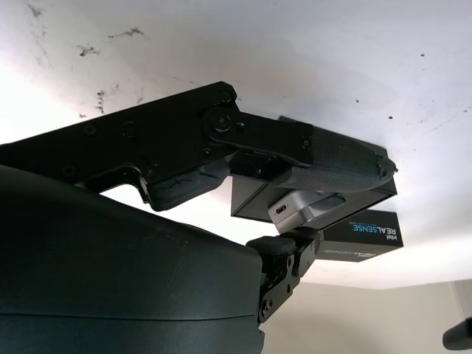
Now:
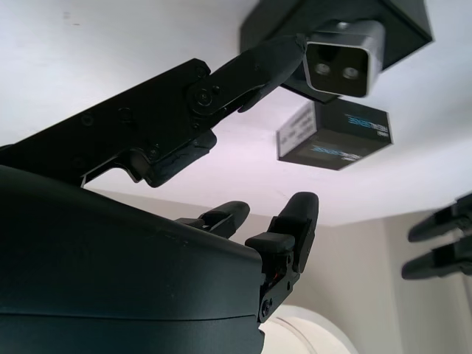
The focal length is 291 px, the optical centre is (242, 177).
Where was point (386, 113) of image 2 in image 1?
[394, 213]
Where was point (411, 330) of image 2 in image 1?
out of view
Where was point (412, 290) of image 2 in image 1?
out of view
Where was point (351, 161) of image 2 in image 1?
[366, 257]
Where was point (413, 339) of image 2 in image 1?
out of view
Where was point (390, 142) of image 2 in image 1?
[400, 245]
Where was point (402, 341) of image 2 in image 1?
out of view
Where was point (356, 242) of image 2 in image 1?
[419, 301]
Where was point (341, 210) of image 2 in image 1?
[386, 278]
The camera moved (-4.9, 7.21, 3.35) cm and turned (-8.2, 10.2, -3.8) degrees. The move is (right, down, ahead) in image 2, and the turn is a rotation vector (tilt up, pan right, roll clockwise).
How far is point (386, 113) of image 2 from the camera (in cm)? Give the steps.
Match in image 1: (394, 213)
Lens distortion: small
Corrected for the turn = (394, 213) rotated by (8.2, -10.2, 3.8) degrees = (331, 178)
Disparity in y = 178 − 113 = 65 px
Pixels from centre = 178 − 177 = 1 px
Depth = (focal length × move down − pixels from centre × move ahead) / disparity = (291 × 7.21 − 1 × 3.35) / 65 = (2098.11 − 3.35) / 65 = 2094.76 / 65 = 32.2 cm
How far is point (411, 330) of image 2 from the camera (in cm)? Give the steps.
Match in image 1: out of view, so can't triangulate
Estimated depth ≈ 127.6 cm
